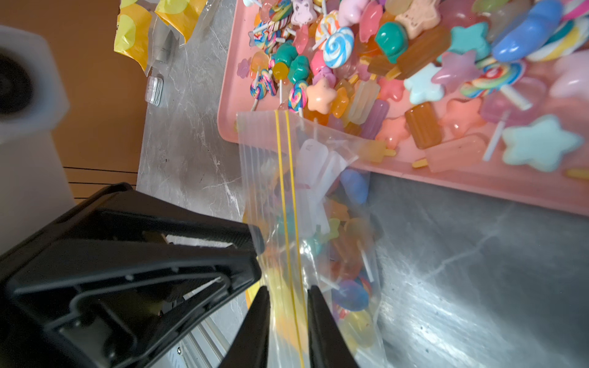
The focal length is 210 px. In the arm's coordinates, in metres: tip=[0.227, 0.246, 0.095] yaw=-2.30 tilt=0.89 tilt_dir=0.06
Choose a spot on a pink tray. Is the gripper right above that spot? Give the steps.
Pink tray: at (516, 183)
Where the gripper would land: (295, 294)
Offset right in the image ≈ 0.084 m
Offset up in the image ≈ 0.051 m
Image right, in the arm's axes = (cos(yaw), sin(yaw)) = (cos(-2.30), sin(-2.30)) = (-0.666, -0.746)
Image up, in the arm's axes = (-sin(yaw), cos(yaw)) = (0.746, -0.666)
Move = offset right × image right + offset up × image up = 0.084 × (-0.666, -0.746) + 0.051 × (0.746, -0.666) = (-0.018, -0.097) m
Target = tip + move = (0.227, 0.246) + (-0.018, -0.097) = (0.209, 0.149) m
Distance to move = √((-0.018)² + (-0.097)²) = 0.099 m
Lined up (within 0.02 m)? 0.099 ≥ 0.02, so no
